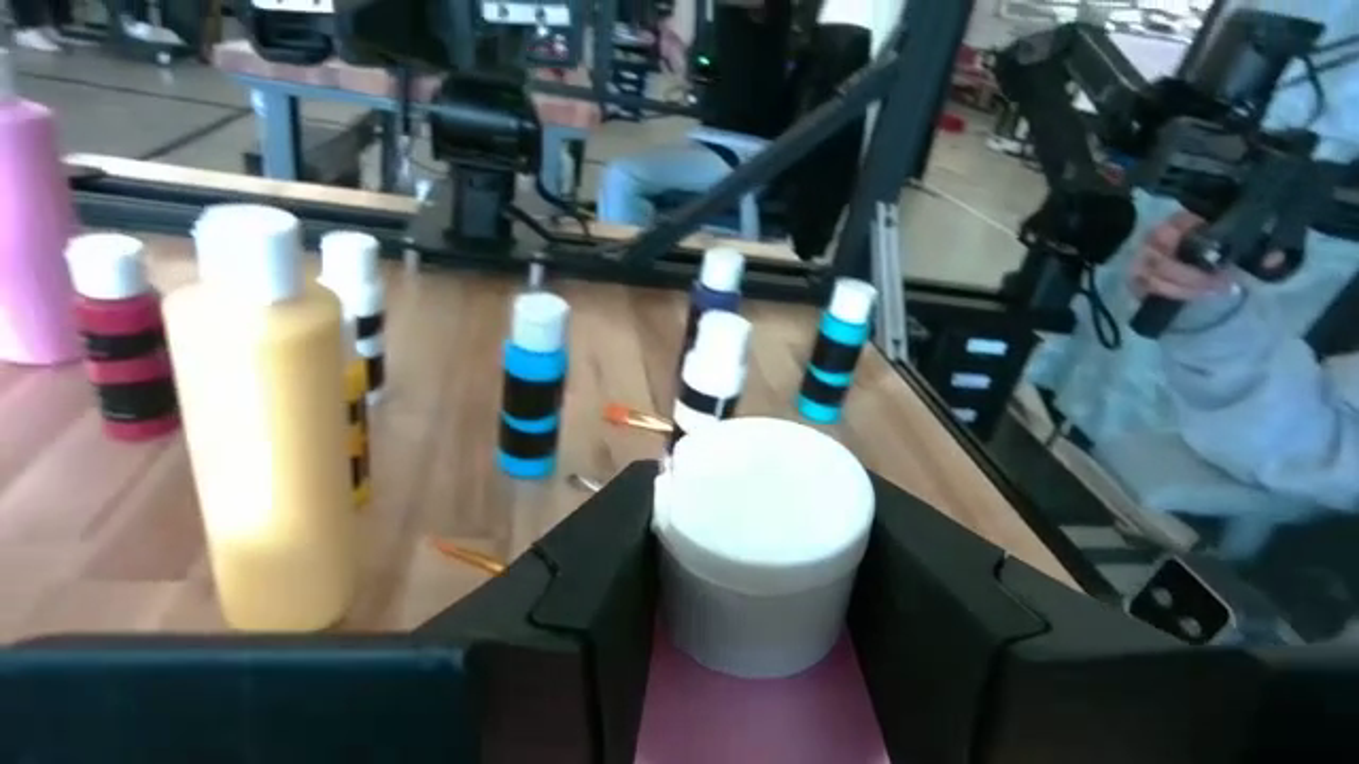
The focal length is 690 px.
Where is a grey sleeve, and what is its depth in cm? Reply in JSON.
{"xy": [1266, 412], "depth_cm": 66.2}
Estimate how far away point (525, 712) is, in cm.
4.4
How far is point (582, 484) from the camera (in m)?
0.386
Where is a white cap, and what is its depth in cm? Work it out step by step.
Position in the image: (107, 264)
Endpoints: (101, 233), (112, 300)
Apparent span = sqrt((112 - 101)^2 + (300 - 233)^2) = 68 px
Real span: about 3.1 cm
Distance from the camera = focal length * real span / apparent span = 690 * 3.1 / 68 = 31.5 cm
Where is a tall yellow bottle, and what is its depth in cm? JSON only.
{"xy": [251, 319], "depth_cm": 20.7}
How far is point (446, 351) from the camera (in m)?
0.489
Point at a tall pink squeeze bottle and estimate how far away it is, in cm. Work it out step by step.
Position in the image: (39, 340)
Endpoints: (40, 107), (40, 363)
Apparent span = 363 - 107 = 256 px
Real span: about 13.9 cm
Distance from the camera = focal length * real span / apparent span = 690 * 13.9 / 256 = 37.5 cm
